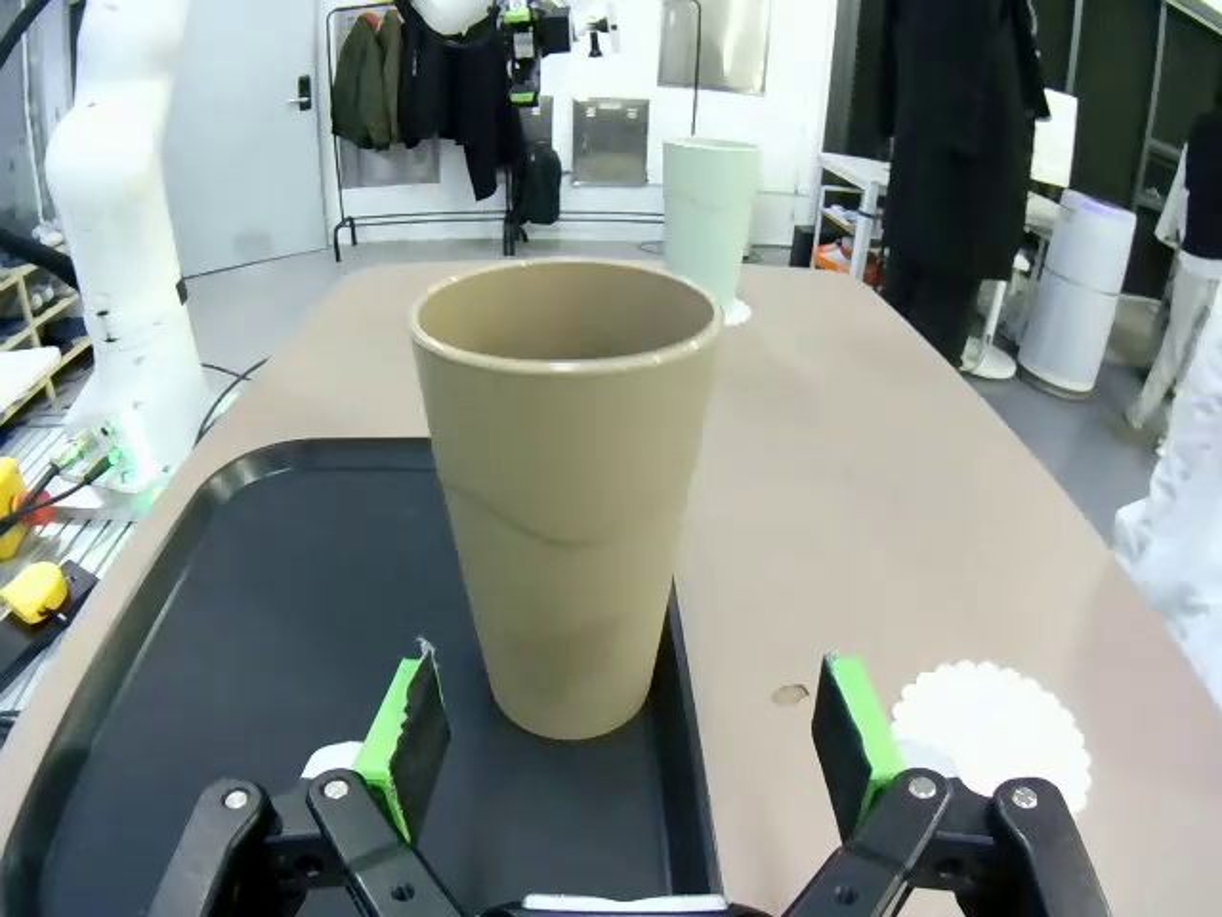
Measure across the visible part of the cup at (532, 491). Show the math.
True size ~ 7.0 cm
Edges: (440, 475), (681, 517)
Size in pixels = sqrt((681 - 440)**2 + (517 - 475)**2) = 245 px
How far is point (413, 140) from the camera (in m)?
3.177
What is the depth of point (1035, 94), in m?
1.514
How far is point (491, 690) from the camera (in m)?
0.260
